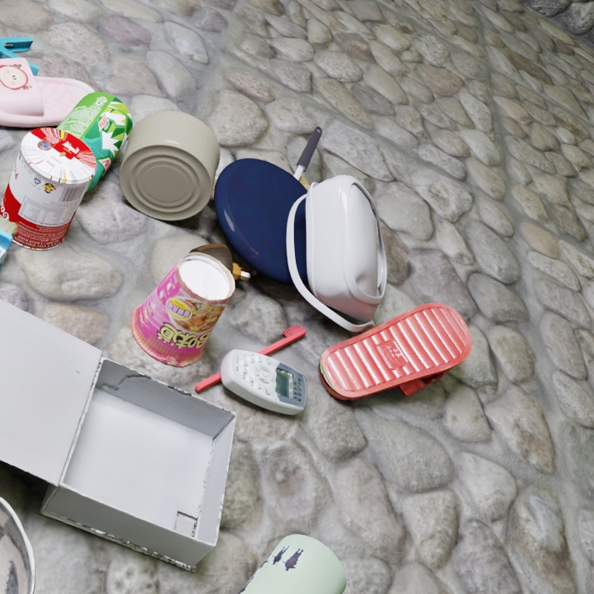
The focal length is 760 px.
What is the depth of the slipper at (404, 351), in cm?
102.4
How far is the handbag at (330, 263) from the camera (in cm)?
105.6
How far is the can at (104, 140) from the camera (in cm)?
100.4
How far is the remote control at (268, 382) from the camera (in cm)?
90.2
